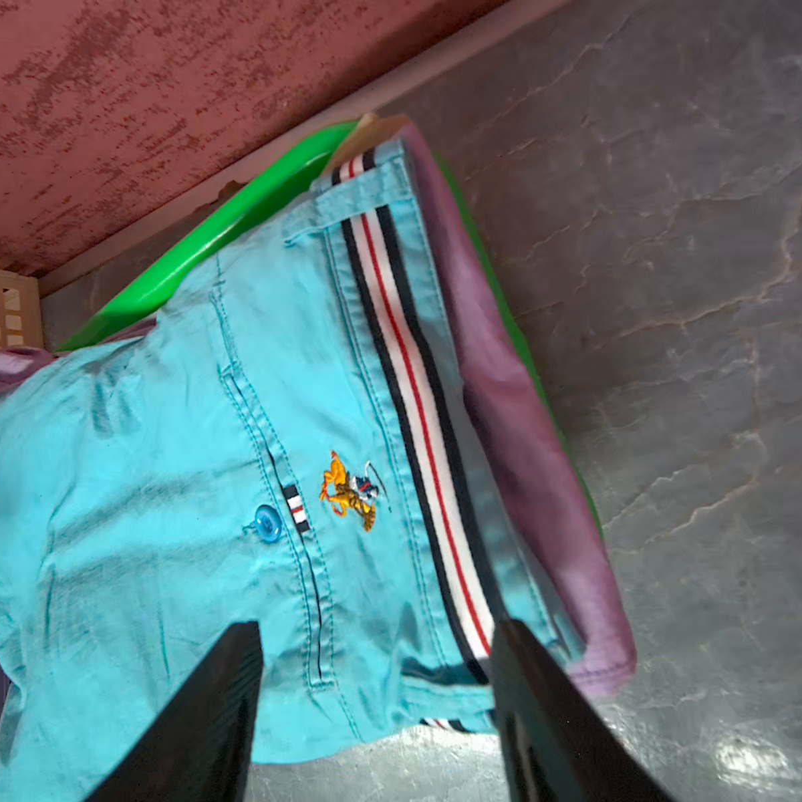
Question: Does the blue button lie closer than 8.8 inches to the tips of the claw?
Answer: Yes.

